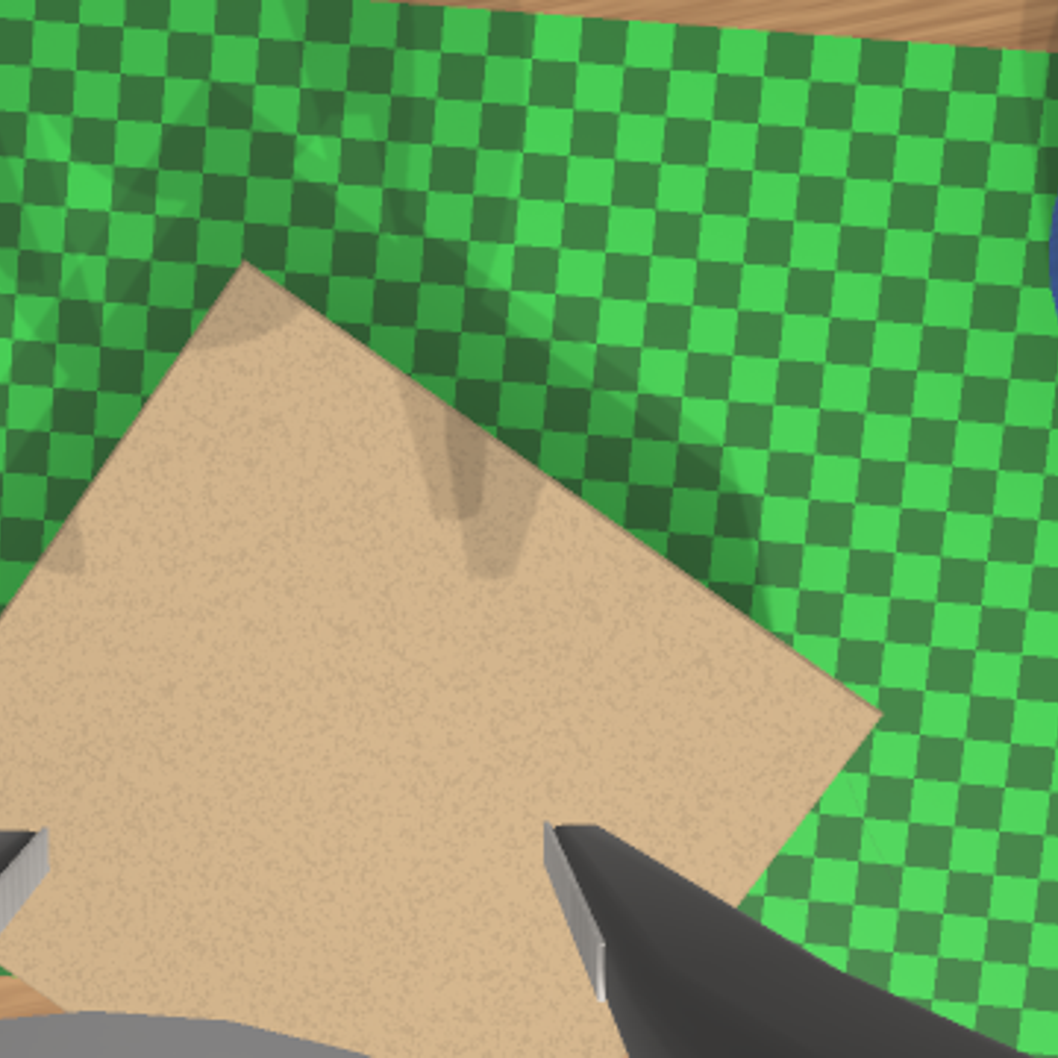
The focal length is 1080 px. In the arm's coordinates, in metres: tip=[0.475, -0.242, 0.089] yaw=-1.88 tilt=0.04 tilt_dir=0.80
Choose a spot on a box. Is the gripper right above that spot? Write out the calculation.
Box: at (348, 715)
Spot straight below the gripper: (327, 747)
Gap right in the picture ≈ 0.004 m
Gap up in the picture ≈ 0.005 m
Picture right, in the arm's axes = (cos(yaw), sin(yaw)) = (cos(-1.88), sin(-1.88)) = (-0.304, -0.953)
Picture up, in the arm's axes = (-sin(yaw), cos(yaw)) = (0.953, -0.304)
Move = gap right × picture right + gap up × picture up = 0.004 × (-0.304, -0.953) + 0.005 × (0.953, -0.304) = (0.004, -0.005) m
Goal = tip + move = (0.475, -0.242) + (0.004, -0.005) = (0.479, -0.247) m
Distance to move = √(0.004² + (-0.005)²) = 0.006 m
Lined up (within 0.02 m)? 0.006 < 0.02, so yes
